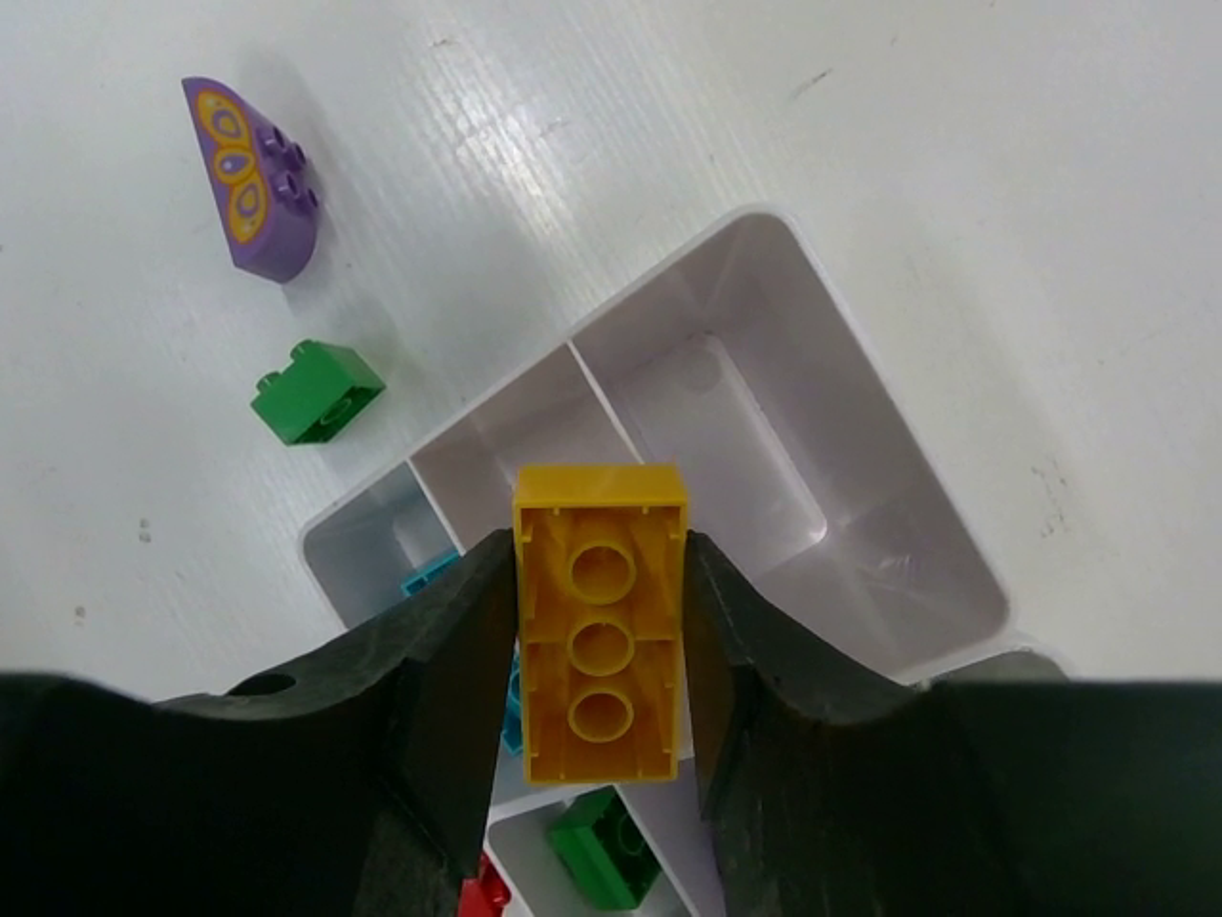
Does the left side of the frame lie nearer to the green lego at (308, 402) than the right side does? yes
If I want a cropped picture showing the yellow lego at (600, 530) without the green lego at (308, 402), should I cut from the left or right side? left
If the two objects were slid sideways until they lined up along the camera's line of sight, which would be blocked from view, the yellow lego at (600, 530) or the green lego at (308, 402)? the green lego
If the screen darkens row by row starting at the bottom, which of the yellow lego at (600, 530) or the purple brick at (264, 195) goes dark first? the yellow lego
